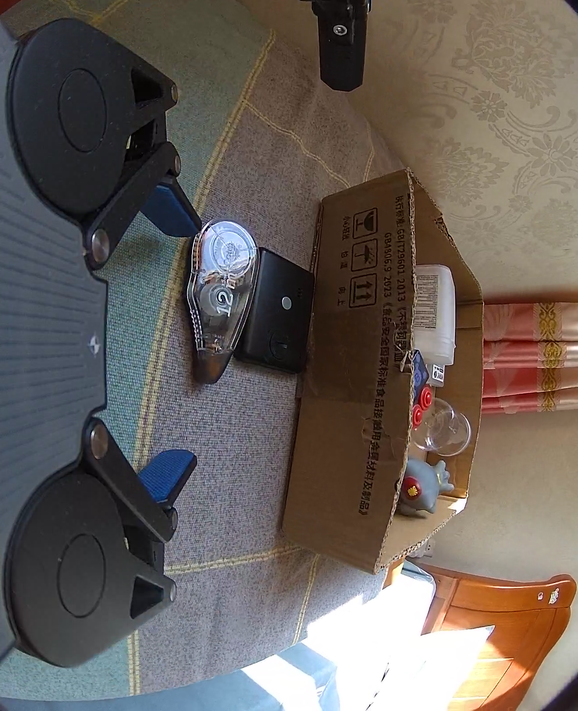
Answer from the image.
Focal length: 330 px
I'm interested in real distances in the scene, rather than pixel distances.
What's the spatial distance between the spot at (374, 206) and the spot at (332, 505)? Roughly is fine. ~188 mm
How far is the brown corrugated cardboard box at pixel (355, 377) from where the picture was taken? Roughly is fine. ~183 mm
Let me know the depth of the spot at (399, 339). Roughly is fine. ~169 mm
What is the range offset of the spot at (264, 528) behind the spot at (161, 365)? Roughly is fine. ~38 mm
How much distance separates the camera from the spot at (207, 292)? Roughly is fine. ~159 mm
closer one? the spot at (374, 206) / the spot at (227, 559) The spot at (227, 559)
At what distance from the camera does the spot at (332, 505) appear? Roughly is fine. ~172 mm
